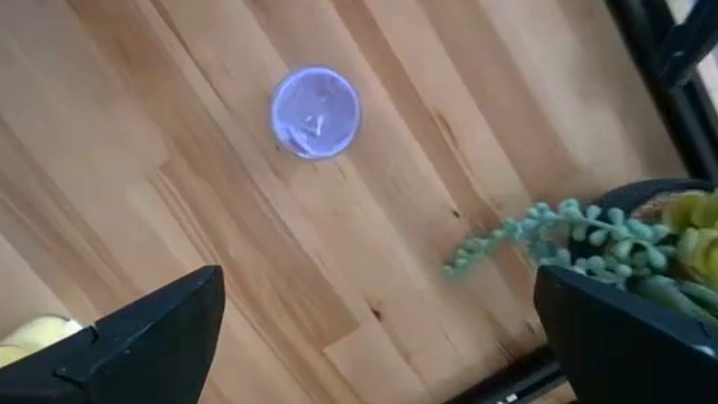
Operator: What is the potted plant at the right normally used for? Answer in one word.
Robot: Decoration
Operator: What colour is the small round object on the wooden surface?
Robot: Light purple
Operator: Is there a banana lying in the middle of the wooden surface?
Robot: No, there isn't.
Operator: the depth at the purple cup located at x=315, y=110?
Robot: 10.2in
